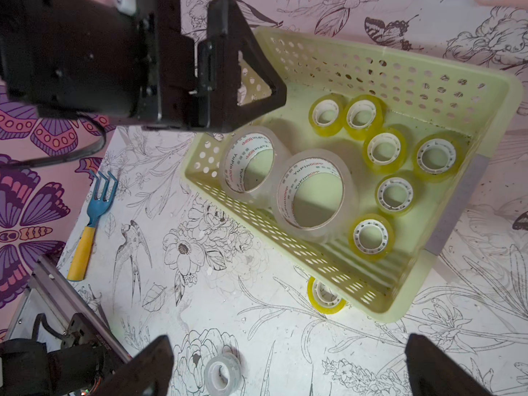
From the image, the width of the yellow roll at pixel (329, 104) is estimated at 48 millimeters.
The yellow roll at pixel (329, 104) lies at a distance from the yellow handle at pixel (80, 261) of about 539 millimeters.
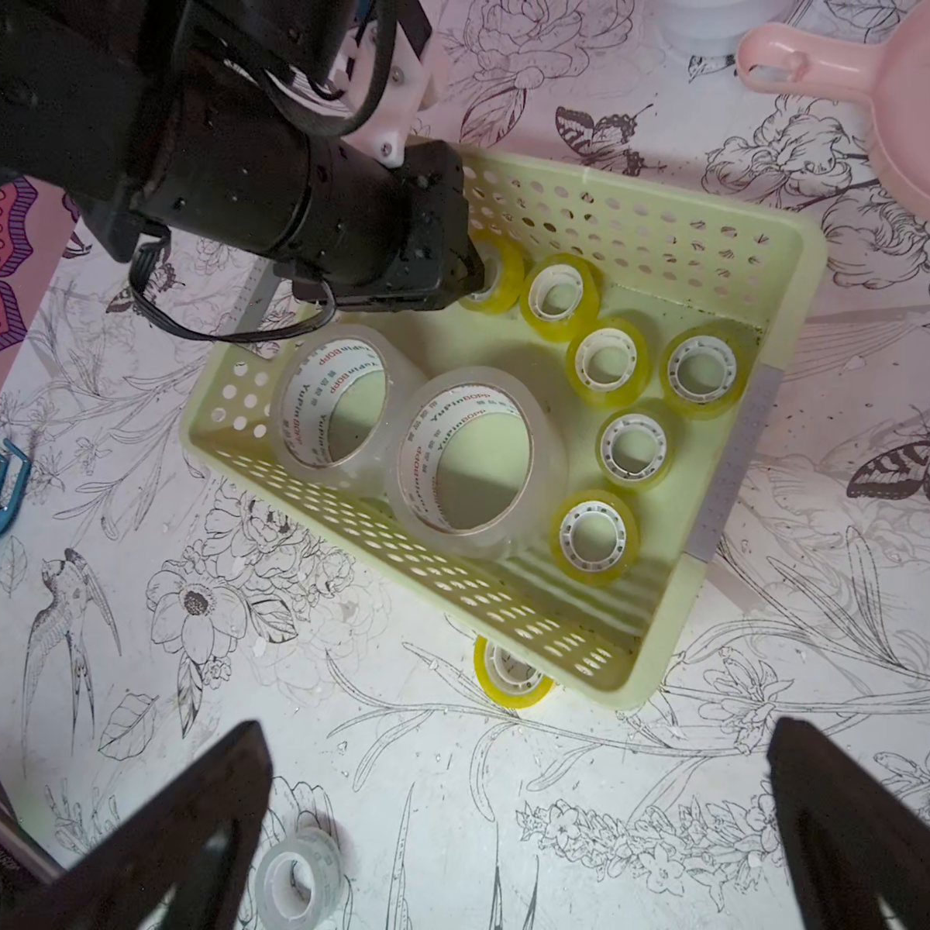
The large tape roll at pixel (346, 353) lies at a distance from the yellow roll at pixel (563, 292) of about 149 millimeters.
